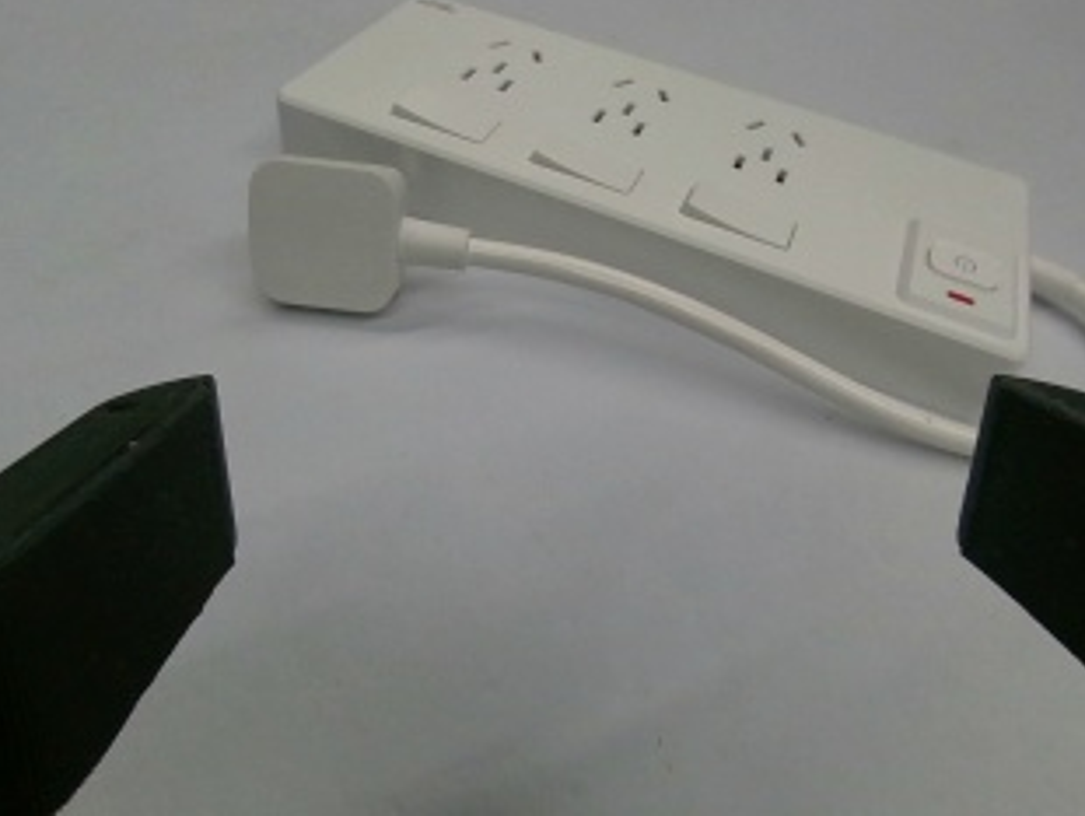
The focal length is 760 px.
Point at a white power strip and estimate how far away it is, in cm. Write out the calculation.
Location: (838, 232)
Endpoints: (322, 61), (1028, 313)
Apparent span = sqrt((1028 - 322)^2 + (313 - 61)^2) = 750 px
Real span ≈ 21.0 cm
Depth = focal length * real span / apparent span = 760 * 21.0 / 750 = 21.3 cm
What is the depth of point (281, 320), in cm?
19.4
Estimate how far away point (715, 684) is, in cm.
14.5
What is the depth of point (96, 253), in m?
0.202
